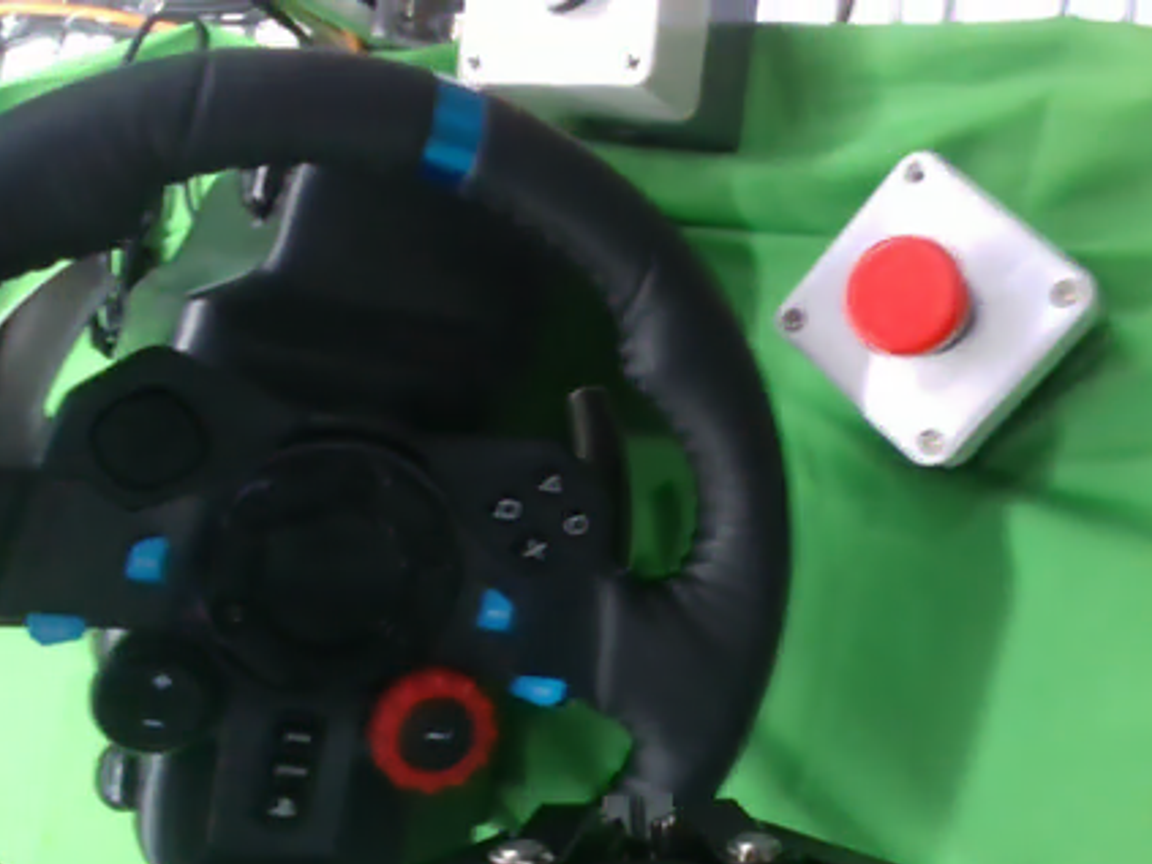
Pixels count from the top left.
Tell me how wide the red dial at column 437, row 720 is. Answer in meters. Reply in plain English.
The width of the red dial at column 437, row 720 is 0.035 m.
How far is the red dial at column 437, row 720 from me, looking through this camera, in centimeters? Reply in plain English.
In this image, the depth of the red dial at column 437, row 720 is roughly 35.0 cm.
